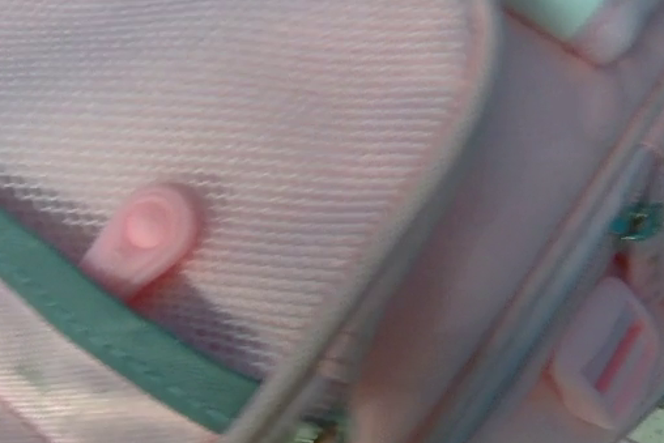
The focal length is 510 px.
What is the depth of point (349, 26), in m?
0.088
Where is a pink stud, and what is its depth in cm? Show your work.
Pixel: (144, 229)
Edge pixels: (104, 287), (188, 194)
Apparent size = sqrt((188 - 104)^2 + (287 - 194)^2) = 125 px
Real size: about 2.0 cm
Depth = focal length * real size / apparent size = 510 * 2.0 / 125 = 8.2 cm
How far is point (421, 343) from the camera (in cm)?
8.9
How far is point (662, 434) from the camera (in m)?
0.196
